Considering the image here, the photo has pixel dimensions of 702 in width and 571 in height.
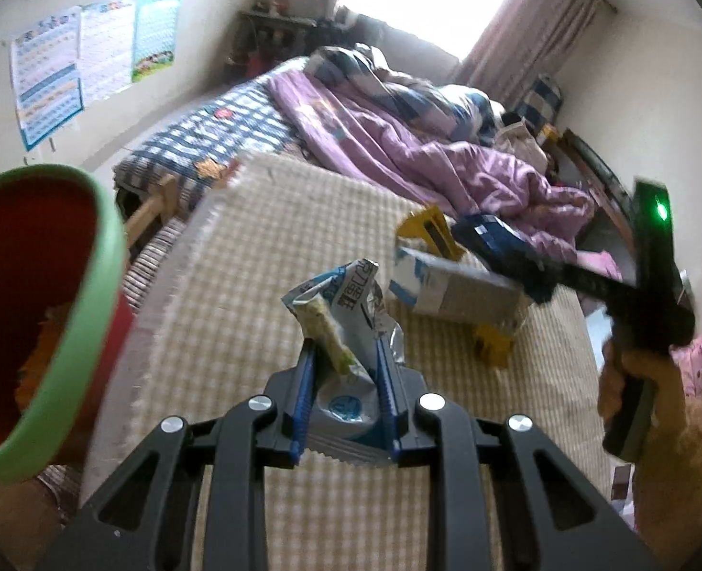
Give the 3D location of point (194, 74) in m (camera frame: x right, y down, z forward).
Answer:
(-1.190, -1.591, 1.571)

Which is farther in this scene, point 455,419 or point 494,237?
point 494,237

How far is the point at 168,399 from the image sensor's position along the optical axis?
0.143 metres

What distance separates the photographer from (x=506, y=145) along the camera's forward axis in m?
1.227

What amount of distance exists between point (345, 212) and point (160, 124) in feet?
6.623

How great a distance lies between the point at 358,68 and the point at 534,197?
3.405 feet

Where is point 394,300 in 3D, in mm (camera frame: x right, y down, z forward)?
(37, 13, 248)

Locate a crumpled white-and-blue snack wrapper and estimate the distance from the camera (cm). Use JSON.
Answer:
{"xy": [349, 302], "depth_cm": 12.8}

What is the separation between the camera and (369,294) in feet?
0.437

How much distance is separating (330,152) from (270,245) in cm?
80.0

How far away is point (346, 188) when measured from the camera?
0.312 m

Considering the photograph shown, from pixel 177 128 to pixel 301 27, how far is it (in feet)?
6.085

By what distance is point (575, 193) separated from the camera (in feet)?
2.960

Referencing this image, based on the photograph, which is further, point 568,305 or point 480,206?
point 480,206

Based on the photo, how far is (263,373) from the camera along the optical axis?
17.7cm

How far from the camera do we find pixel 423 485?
0.168m

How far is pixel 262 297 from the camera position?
0.681 ft

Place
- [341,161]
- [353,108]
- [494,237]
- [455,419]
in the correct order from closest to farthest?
[455,419]
[494,237]
[341,161]
[353,108]
